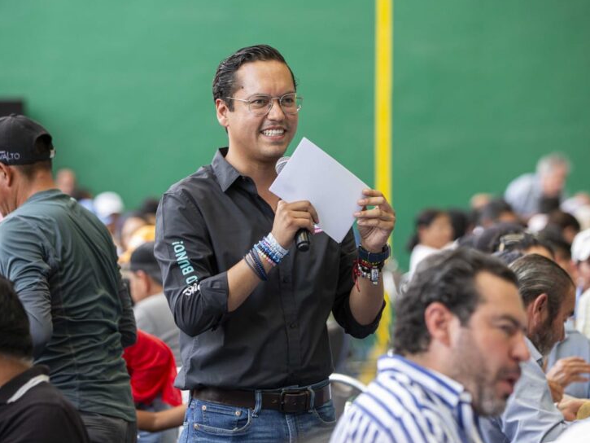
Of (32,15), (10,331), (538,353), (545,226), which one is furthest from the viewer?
(32,15)

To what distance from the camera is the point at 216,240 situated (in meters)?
5.37

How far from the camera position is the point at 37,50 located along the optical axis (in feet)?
82.2

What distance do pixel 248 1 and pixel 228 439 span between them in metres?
20.2

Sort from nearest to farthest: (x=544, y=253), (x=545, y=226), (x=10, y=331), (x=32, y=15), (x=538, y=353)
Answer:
(x=10, y=331) → (x=538, y=353) → (x=544, y=253) → (x=545, y=226) → (x=32, y=15)

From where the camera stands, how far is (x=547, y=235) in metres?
11.0

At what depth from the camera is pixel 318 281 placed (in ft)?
17.9

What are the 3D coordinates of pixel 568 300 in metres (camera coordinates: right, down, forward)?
(0.90, 0.26, 6.86)

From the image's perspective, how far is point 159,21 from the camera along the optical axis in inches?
987

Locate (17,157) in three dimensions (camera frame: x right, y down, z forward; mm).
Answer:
(-871, -201, 6550)

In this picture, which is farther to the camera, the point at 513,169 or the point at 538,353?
the point at 513,169

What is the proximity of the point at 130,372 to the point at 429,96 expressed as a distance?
17113 mm

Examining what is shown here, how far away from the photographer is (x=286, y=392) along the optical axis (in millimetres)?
5244

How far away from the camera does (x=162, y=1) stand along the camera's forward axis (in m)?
25.0

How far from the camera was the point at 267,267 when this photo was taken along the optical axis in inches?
197

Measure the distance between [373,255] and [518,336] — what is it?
1.25 meters

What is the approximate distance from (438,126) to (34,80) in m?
4.89

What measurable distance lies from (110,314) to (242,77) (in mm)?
1305

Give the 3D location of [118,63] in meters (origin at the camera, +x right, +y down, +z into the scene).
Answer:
(-2.12, -1.89, 25.02)

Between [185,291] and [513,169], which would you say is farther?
[513,169]

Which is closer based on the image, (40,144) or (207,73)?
(40,144)

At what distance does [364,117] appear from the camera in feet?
82.3

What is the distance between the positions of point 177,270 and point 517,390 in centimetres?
137
